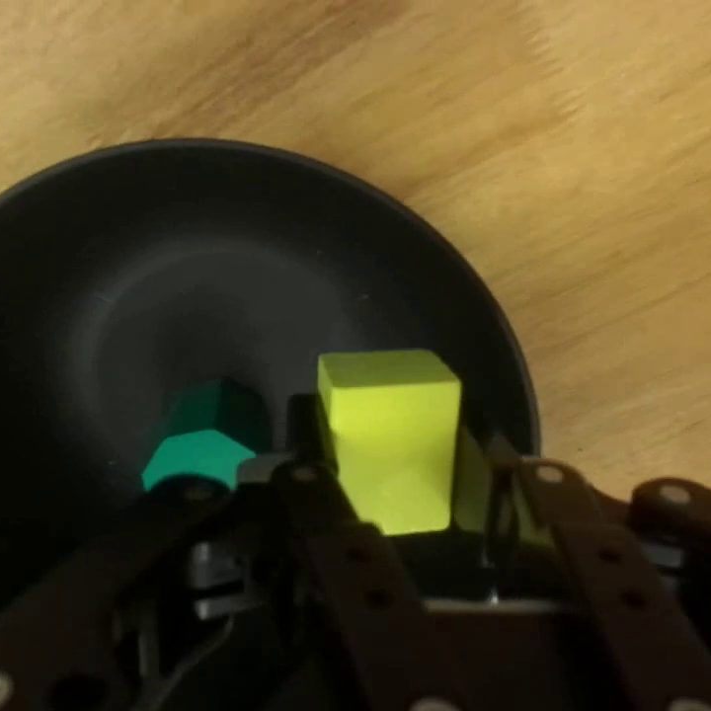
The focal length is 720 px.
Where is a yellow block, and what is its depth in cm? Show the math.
Pixel: (399, 455)
Edge pixels: (388, 350), (397, 534)
Size in pixels = √((397 − 388)² + (534 − 350)²) = 184 px
Physical size ≈ 4.2 cm
Depth = focal length × physical size ÷ size in pixels = 720 × 4.2 ÷ 184 = 16.4 cm
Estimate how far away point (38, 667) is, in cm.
8.3
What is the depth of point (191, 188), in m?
0.199
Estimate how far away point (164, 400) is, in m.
0.252
